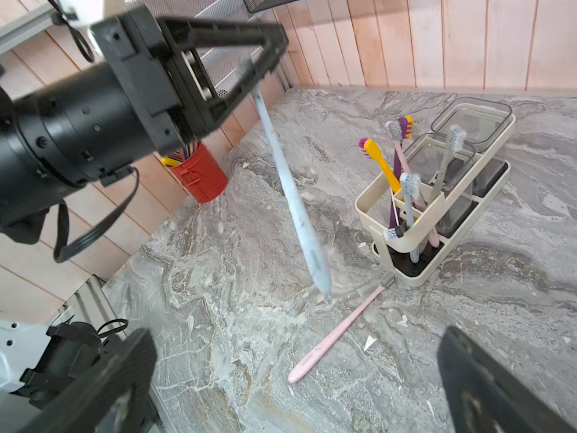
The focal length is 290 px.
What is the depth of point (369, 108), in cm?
70.5
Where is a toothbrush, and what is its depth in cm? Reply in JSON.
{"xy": [304, 365], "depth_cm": 38.1}
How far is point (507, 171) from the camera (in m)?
0.425
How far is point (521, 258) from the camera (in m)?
0.365
